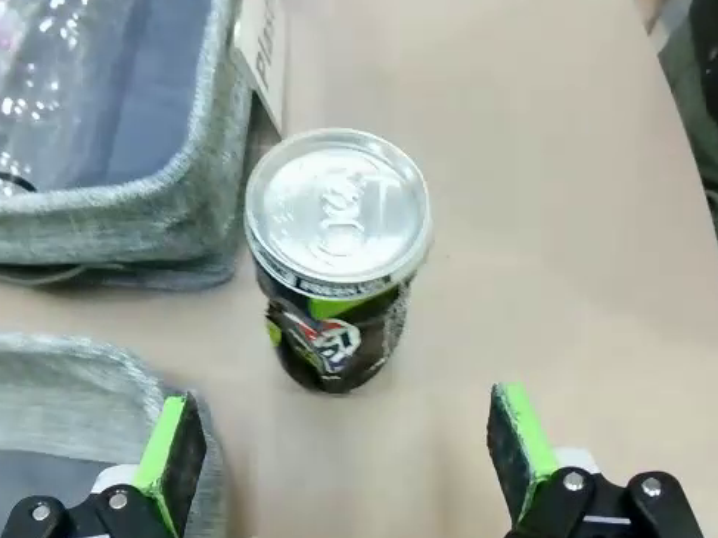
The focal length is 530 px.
When pixel (280, 128) and pixel (382, 397) are compared by distance to the camera, the closer is pixel (382, 397).
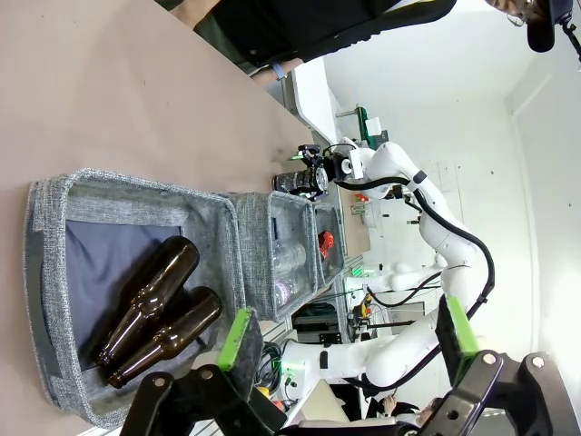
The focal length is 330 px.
When pixel (61, 346) and pixel (85, 155) are compared by distance to the camera, the closer is pixel (61, 346).
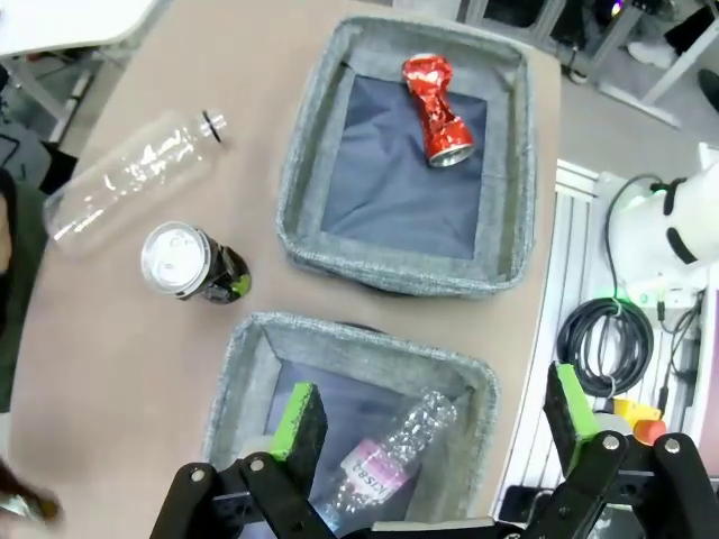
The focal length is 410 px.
When pixel (249, 425) and pixel (90, 96) are compared by distance to the camera, the closer is pixel (249, 425).
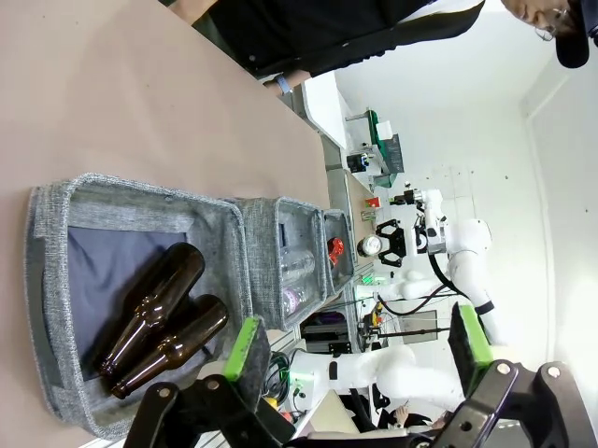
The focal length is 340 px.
When pixel (40, 62) and pixel (275, 114) are compared by distance to the camera, the closer is pixel (40, 62).
